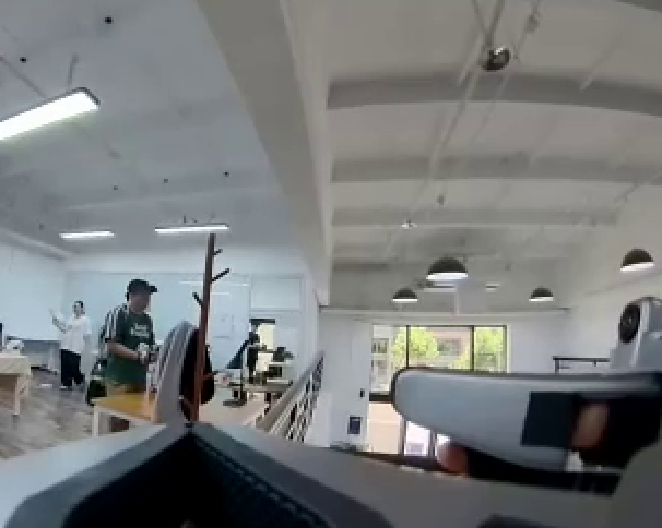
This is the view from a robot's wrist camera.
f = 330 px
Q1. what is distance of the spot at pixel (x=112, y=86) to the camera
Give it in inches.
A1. Estimated at 95.4 in.

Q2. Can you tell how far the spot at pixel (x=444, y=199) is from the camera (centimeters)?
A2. I'd estimate 548.8 cm.

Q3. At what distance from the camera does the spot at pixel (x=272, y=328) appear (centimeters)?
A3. Close to 535.4 cm.

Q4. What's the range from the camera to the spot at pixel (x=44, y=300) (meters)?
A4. Depth: 4.407 m.

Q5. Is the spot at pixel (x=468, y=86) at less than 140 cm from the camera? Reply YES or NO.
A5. NO

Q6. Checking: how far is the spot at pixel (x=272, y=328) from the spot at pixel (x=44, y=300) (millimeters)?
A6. ~4295 mm

